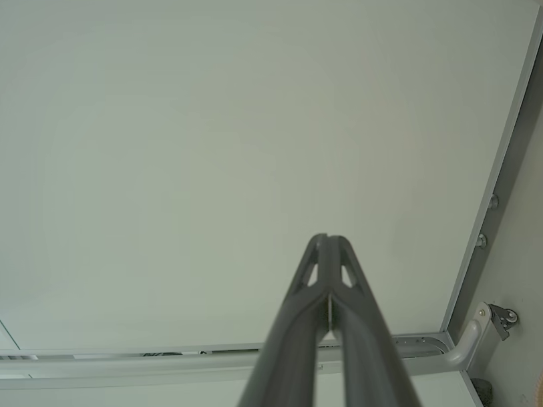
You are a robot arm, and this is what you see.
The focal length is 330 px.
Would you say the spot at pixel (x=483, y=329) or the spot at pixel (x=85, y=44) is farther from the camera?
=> The spot at pixel (x=483, y=329)
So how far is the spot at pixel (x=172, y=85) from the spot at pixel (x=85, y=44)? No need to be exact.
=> 6 inches
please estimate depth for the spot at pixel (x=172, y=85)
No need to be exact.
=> 23 inches
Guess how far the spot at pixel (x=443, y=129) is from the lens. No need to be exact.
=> 23 inches
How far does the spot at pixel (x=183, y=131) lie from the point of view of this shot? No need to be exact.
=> 24 inches
